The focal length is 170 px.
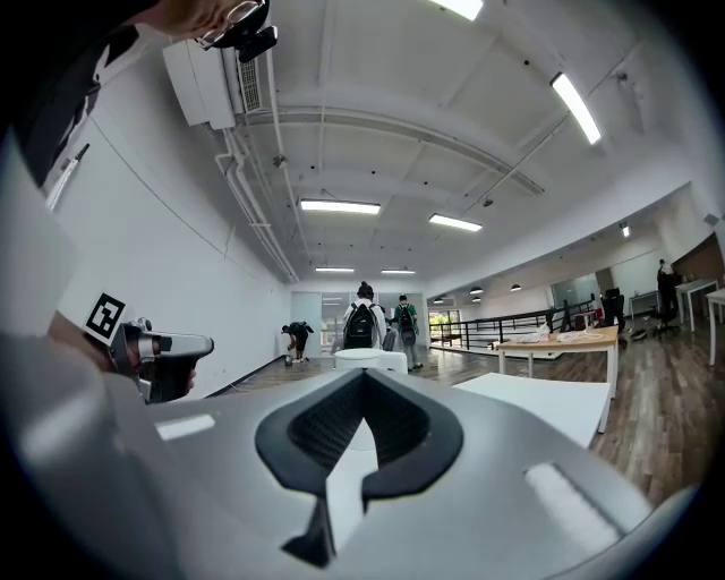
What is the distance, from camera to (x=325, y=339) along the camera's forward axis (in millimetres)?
5601

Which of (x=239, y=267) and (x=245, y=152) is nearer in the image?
(x=245, y=152)

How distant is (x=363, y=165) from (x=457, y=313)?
18.762 ft

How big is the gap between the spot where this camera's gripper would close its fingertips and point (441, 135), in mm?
2683

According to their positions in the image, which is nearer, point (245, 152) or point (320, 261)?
point (245, 152)

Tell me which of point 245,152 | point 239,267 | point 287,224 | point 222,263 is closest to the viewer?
point 245,152

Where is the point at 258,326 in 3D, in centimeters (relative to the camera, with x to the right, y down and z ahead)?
(-248.1, 95.9, 354.5)

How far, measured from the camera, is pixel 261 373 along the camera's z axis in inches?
126.95

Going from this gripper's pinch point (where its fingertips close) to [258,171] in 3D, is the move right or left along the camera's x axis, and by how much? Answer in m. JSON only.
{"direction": "left", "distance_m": 1.508}

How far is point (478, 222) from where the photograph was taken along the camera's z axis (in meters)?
3.78

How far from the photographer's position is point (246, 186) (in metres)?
1.71

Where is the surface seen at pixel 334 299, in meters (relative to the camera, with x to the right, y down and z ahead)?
(-1.068, 0.486, 5.884)

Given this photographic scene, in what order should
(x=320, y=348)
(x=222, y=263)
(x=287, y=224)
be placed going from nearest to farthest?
(x=222, y=263)
(x=287, y=224)
(x=320, y=348)

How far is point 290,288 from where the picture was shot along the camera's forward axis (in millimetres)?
5942

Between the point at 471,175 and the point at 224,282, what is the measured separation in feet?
15.16

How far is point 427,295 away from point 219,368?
6.41m

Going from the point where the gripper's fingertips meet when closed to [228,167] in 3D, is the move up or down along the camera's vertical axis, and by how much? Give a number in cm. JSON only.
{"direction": "up", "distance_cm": 143.7}

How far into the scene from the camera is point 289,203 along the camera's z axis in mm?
3369

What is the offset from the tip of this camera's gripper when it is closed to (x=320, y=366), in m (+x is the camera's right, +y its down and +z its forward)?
(-1.195, 2.094, 4.096)

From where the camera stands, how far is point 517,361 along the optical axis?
278.1 cm

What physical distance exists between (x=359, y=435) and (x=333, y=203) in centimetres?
254.7

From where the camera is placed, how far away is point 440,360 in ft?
13.72

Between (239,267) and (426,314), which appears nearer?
(239,267)

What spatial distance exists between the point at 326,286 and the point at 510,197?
5836 millimetres

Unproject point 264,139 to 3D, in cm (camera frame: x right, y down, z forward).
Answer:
(-144.3, -209.1, 178.2)

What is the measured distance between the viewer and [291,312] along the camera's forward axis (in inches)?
226.55

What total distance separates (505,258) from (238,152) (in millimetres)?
5420
